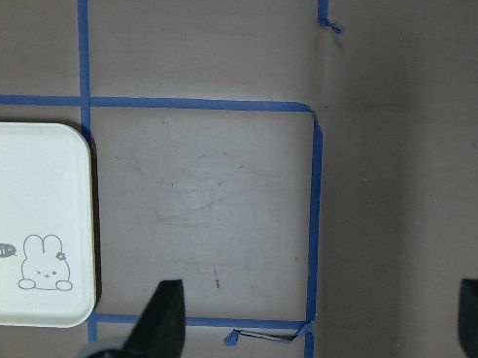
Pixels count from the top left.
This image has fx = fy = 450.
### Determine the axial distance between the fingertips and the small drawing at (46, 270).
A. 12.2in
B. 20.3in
A.

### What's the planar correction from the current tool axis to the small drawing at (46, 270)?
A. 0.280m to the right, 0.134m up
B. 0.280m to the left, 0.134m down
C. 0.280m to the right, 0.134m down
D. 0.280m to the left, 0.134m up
B.

